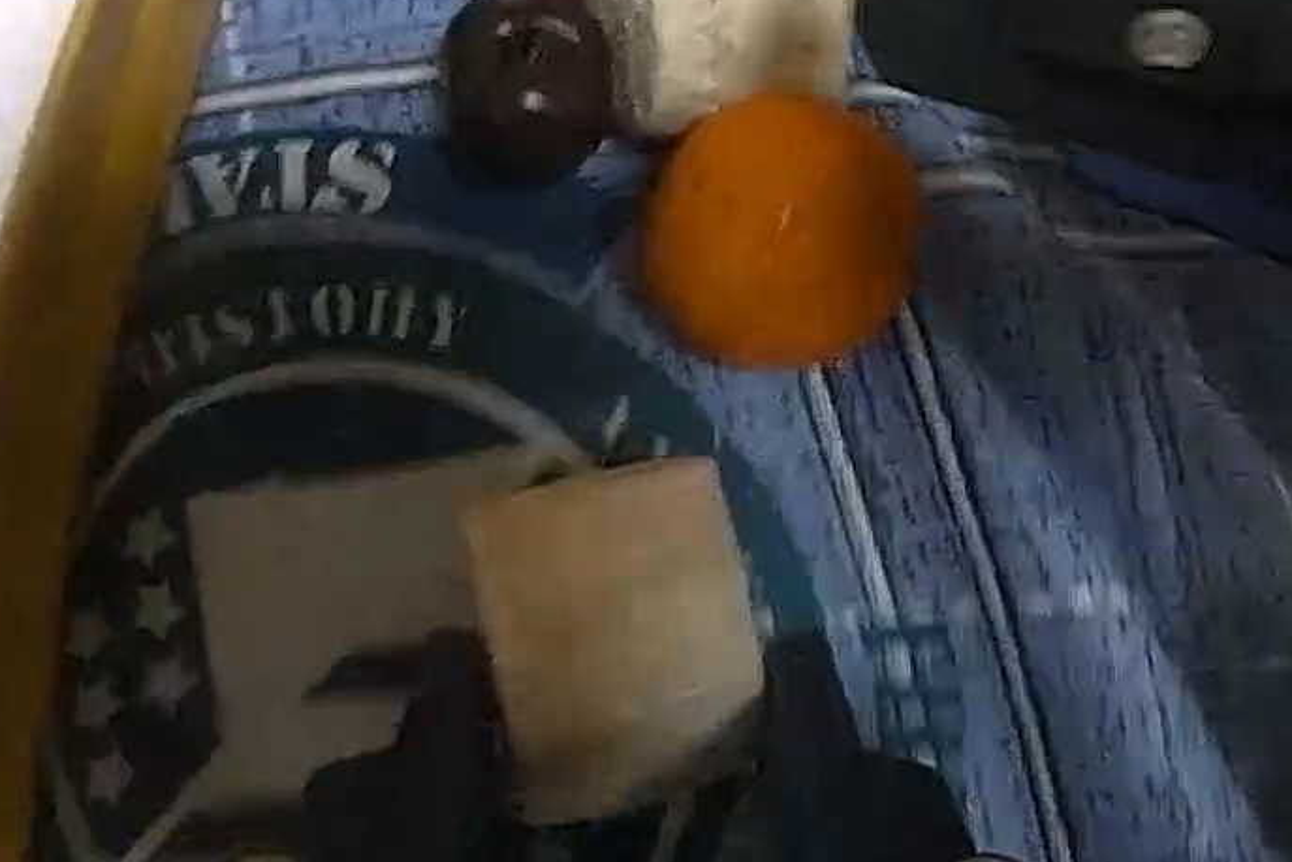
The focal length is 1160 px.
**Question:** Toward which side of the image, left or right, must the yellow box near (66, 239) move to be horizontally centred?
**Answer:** right

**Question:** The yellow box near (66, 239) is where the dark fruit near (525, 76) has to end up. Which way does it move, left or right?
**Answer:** left

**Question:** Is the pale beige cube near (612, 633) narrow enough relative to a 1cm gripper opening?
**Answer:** no

